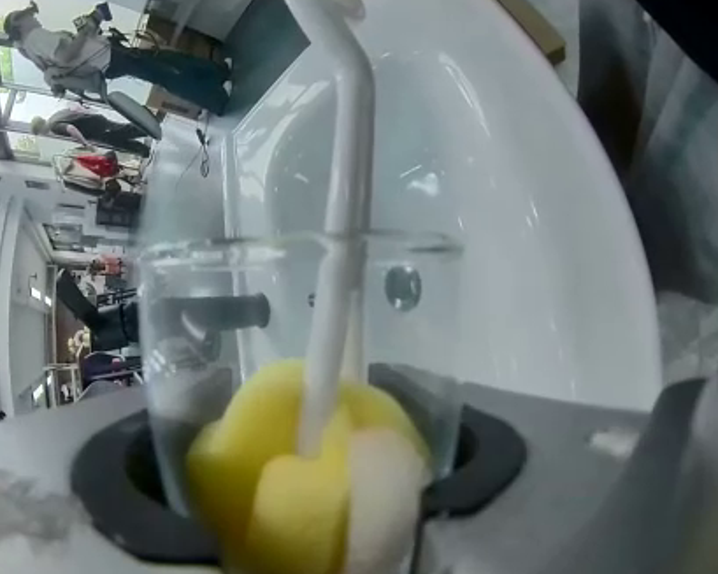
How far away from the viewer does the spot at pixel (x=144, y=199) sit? Approximately 304.7cm.
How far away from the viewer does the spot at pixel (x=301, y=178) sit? Approximately 28.6cm.
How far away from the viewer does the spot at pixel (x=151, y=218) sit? Approximately 266.9cm.
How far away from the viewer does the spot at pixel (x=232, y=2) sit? Approximately 119.6cm.
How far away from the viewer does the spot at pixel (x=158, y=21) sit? Approximately 102.0cm.
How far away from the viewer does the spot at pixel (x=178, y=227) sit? Approximately 196.1cm.
